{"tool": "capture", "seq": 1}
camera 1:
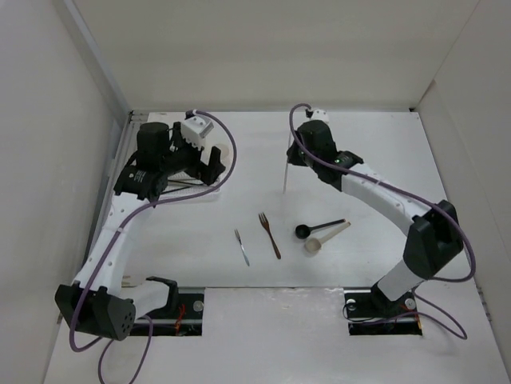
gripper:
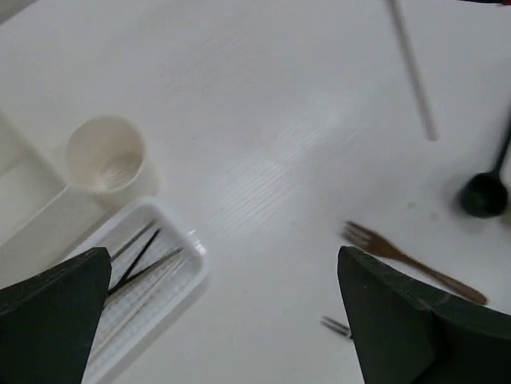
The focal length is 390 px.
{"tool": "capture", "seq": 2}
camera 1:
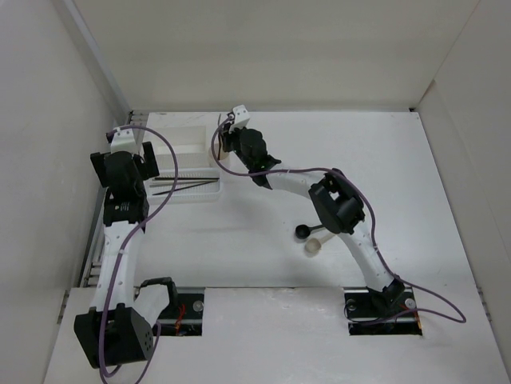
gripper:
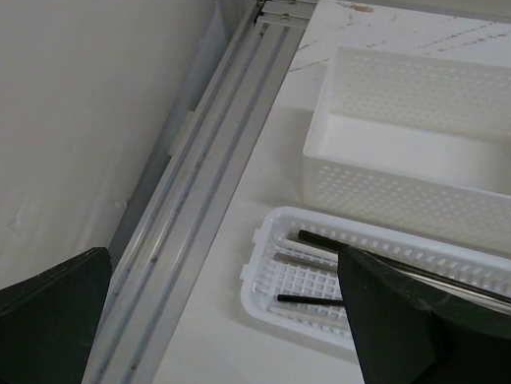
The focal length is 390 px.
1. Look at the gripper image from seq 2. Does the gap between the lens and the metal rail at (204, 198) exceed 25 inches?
No.
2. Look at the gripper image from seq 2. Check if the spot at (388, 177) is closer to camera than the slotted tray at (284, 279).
Yes.
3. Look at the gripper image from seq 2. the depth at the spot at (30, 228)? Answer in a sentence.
The spot at (30, 228) sits about 13.0 inches away.
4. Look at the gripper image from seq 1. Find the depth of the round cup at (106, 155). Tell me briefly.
Depth: 16.0 inches.
